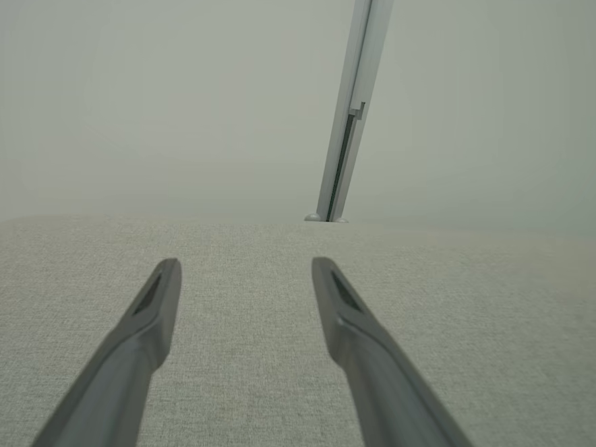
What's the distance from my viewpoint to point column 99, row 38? 23.8 inches
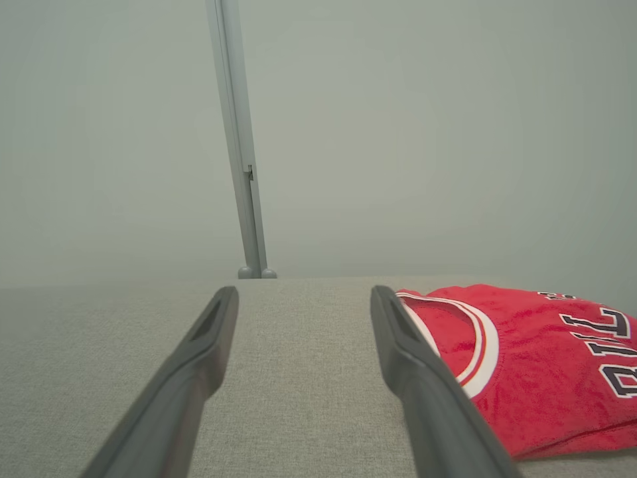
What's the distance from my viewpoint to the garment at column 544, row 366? 10.3 inches
